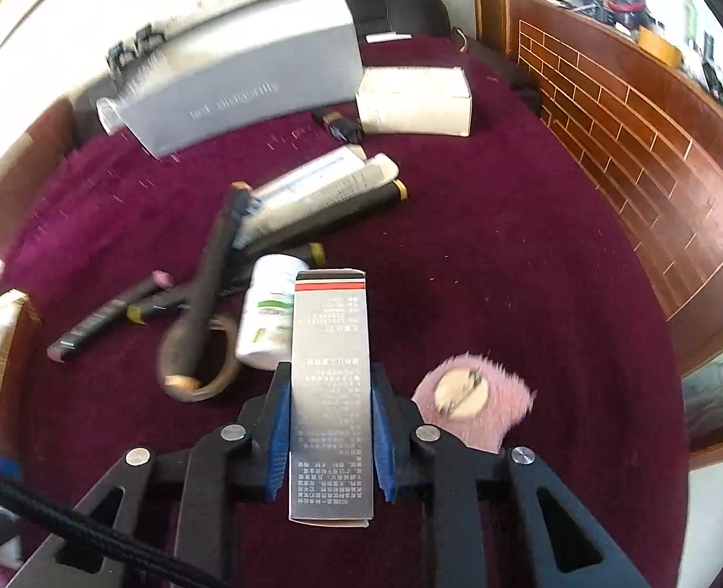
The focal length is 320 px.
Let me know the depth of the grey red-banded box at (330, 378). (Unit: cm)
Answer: around 10.4 centimeters
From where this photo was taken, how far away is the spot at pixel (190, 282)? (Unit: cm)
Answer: around 21.2 centimeters
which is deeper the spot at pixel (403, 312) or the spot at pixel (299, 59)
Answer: the spot at pixel (299, 59)
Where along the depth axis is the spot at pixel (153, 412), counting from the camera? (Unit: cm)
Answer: around 16.2 centimeters
